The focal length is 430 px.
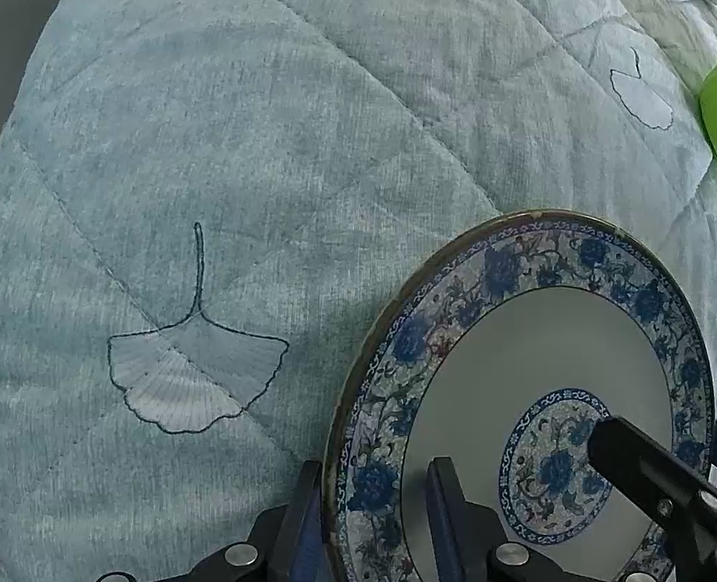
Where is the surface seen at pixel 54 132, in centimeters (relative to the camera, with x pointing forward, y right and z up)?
(11.2, -10.2, 5.8)

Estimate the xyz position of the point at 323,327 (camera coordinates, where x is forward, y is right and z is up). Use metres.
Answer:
(0.124, -0.010, -0.011)

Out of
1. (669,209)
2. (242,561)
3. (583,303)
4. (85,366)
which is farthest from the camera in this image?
(669,209)

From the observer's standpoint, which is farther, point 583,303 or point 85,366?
point 583,303

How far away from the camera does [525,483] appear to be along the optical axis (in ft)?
0.408

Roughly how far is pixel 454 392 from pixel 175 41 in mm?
151

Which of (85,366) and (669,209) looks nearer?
(85,366)

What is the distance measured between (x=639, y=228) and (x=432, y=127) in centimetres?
10.8

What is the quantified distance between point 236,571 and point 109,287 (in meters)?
0.086

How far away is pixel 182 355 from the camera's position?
4.48 inches

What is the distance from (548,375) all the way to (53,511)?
164mm

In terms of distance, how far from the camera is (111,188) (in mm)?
115

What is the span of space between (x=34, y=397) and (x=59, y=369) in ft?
0.042

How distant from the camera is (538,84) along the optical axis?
0.163 metres

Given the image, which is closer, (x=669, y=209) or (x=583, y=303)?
(x=583, y=303)

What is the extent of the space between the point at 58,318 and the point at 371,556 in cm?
11.4

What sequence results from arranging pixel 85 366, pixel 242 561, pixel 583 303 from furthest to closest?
pixel 583 303 > pixel 85 366 > pixel 242 561

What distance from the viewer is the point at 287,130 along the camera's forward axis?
0.130m

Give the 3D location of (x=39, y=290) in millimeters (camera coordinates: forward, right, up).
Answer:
(105, -97, 4)

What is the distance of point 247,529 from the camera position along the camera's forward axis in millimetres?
108

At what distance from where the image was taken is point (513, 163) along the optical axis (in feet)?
0.497

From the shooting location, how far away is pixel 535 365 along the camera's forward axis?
12.8 centimetres

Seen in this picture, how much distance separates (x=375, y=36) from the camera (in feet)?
0.479
